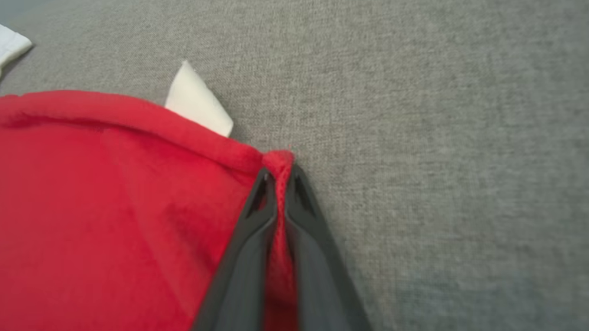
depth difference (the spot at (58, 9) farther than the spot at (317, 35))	8.6 cm
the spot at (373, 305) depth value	7.8 cm
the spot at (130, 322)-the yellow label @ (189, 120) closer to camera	Not in view
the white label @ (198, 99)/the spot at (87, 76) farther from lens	The spot at (87, 76)
